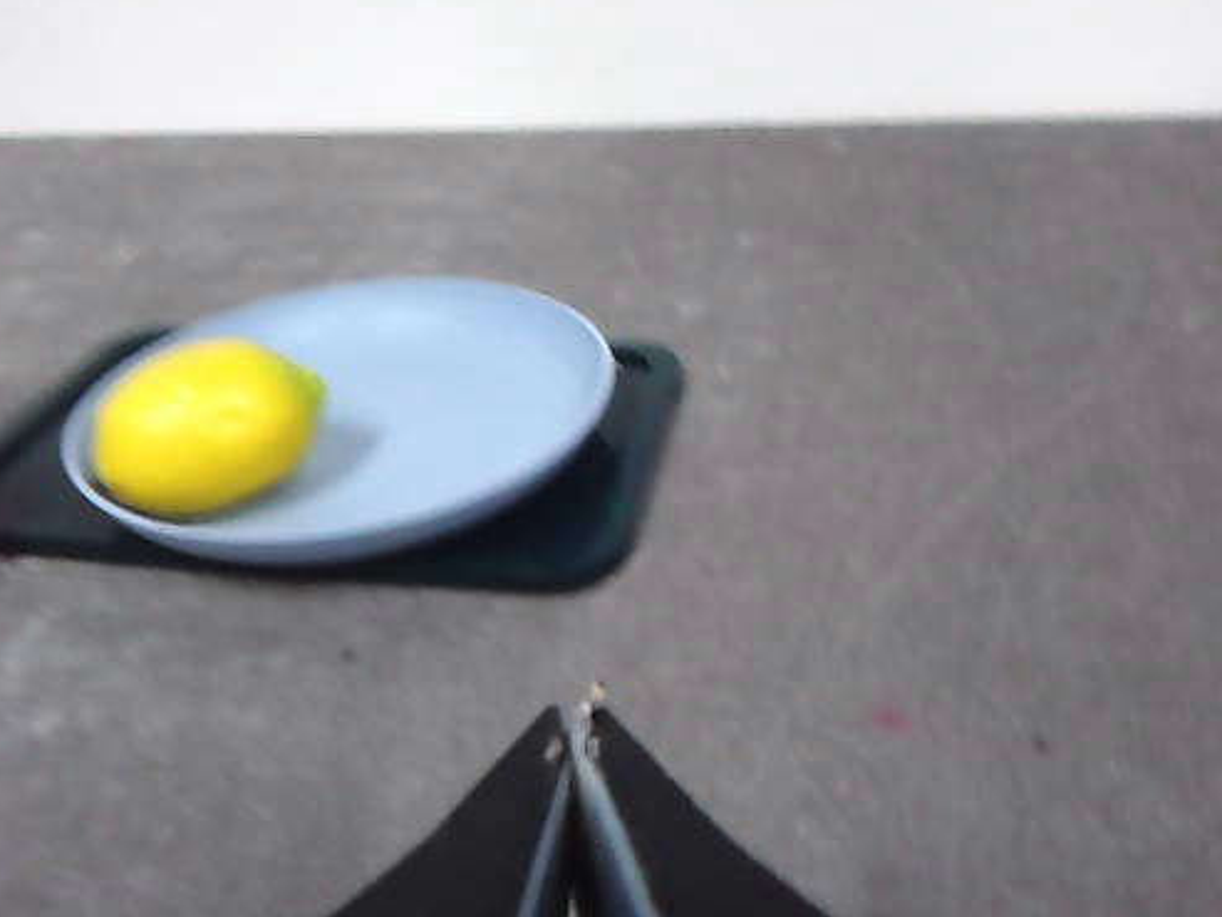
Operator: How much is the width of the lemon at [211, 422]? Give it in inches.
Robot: Approximately 3.1in
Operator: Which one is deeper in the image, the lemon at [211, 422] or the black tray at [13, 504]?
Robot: The black tray
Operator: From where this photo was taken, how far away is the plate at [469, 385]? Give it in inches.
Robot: Approximately 17.8in
